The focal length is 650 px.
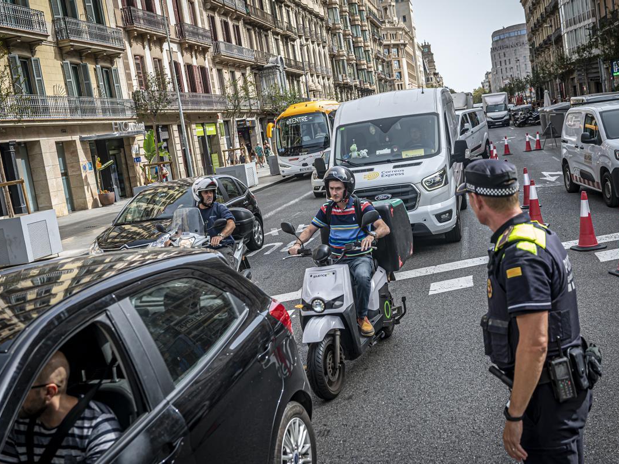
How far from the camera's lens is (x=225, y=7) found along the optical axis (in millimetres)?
52568

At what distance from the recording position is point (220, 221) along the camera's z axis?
789cm

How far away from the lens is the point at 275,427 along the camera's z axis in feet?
10.2

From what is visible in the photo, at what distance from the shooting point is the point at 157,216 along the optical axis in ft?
36.2

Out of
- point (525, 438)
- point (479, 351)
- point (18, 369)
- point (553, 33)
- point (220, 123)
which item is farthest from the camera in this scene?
point (553, 33)

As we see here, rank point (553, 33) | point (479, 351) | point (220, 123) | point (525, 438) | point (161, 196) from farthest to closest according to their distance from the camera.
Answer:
1. point (553, 33)
2. point (220, 123)
3. point (161, 196)
4. point (479, 351)
5. point (525, 438)

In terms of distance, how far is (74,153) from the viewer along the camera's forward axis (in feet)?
107

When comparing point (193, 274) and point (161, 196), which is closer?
point (193, 274)

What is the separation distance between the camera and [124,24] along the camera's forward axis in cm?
3809

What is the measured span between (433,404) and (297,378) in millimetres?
1573

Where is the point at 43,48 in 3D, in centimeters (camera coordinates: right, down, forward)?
(-1269, -878, 3126)

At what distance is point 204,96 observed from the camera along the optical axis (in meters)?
46.9

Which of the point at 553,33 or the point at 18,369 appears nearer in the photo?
the point at 18,369

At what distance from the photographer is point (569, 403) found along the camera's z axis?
250cm

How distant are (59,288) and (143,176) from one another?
120ft

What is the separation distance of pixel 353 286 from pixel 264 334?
2.29 metres

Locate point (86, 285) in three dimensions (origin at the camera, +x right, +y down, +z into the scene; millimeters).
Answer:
(-841, 202, 2470)

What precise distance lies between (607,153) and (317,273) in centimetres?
817

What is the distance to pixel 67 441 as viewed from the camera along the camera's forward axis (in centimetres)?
222

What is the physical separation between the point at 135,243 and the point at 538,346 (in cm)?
831

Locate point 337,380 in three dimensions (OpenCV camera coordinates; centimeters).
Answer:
(23, 118, 515)

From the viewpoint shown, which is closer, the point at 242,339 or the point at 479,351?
the point at 242,339

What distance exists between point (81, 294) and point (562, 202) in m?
12.2
